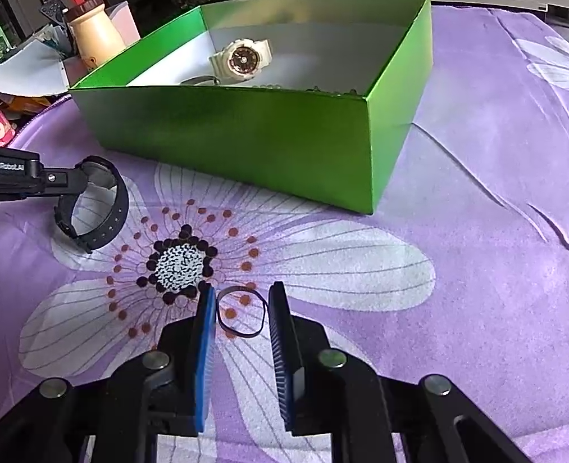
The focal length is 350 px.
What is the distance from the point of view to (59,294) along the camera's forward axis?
0.197 m

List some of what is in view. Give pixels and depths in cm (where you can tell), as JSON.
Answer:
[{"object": "purple cloth", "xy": [503, 234], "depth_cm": 16.4}, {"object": "thin dark ring", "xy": [242, 313]}]

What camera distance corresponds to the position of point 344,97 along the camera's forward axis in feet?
0.454

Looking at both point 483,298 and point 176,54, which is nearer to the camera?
point 483,298

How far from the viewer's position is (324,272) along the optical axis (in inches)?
6.89

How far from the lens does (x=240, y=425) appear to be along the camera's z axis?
0.132 meters

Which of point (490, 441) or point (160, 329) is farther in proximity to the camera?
point (160, 329)

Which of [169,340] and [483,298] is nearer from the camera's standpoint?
[169,340]

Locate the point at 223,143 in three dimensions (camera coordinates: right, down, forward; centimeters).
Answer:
(-3.7, -5.4, 20.4)

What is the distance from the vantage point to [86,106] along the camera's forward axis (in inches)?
10.21

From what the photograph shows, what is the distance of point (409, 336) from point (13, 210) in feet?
1.197

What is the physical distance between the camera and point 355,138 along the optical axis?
0.153 meters

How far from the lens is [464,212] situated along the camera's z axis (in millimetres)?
179

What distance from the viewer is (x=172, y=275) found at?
0.192 m

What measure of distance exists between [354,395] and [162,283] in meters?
0.149

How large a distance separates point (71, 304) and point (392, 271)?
0.633 feet

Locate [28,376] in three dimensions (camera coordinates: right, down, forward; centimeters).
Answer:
(-15.4, 9.5, 15.7)

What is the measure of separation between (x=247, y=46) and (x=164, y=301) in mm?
256
